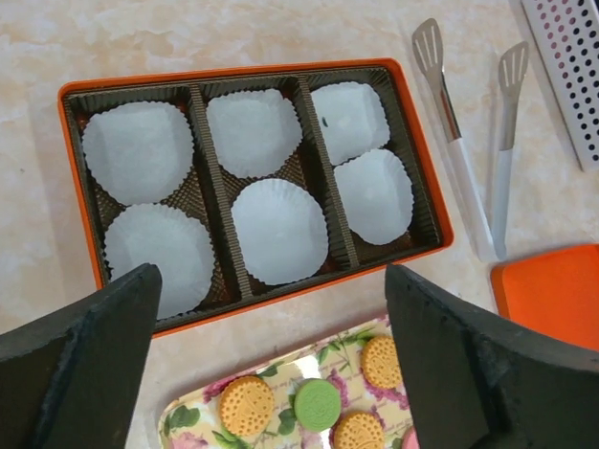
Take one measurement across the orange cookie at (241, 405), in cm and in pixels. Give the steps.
Physical span ≈ 4.8 cm
Edges: (218, 405), (274, 405)
Span in pixels = 274 − 218 = 56 px
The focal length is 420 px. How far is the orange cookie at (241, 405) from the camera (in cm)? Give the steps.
Depth = focal length × physical span / span in pixels = 420 × 4.8 / 56 = 36.0 cm
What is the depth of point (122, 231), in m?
0.34
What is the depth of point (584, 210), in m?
0.55
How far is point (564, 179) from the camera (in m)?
0.55
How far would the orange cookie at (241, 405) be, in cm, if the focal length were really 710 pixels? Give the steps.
Depth = focal length × physical span / span in pixels = 710 × 4.8 / 56 = 60.9 cm
